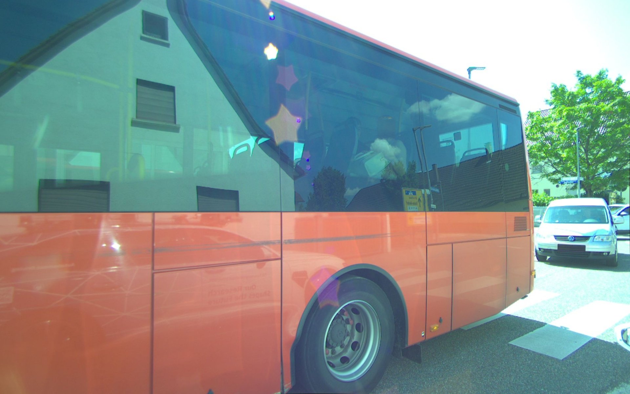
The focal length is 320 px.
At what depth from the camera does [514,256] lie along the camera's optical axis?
403 centimetres

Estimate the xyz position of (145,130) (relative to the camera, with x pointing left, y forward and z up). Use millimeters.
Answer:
(906, 1702, 348)

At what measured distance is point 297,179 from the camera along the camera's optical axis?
2247 mm

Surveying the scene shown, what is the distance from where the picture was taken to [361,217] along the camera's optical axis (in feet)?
8.29

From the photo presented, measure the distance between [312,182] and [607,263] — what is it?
9.99 metres

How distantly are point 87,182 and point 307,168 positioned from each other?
53.1 inches

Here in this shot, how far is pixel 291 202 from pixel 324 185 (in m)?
0.32

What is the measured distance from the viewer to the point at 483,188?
361 centimetres

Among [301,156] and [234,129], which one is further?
[301,156]

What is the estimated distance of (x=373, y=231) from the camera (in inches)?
103

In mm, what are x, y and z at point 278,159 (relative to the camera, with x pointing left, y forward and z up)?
(273, 2281, 270)

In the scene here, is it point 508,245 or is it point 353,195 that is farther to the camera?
point 508,245

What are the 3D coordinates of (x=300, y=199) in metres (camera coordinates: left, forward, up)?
(0.12, 2.20, 0.00)

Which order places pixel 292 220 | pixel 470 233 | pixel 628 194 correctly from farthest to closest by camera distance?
pixel 628 194 > pixel 470 233 > pixel 292 220

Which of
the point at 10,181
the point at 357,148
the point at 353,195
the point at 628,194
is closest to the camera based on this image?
the point at 10,181

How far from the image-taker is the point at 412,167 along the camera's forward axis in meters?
2.95

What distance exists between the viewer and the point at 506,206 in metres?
3.99

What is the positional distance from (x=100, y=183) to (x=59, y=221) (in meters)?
0.23

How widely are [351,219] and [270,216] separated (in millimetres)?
694

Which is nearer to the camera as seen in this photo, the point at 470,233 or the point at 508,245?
the point at 470,233

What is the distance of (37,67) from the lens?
206cm

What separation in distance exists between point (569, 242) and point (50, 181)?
35.3 feet

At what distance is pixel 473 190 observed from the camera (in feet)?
11.5
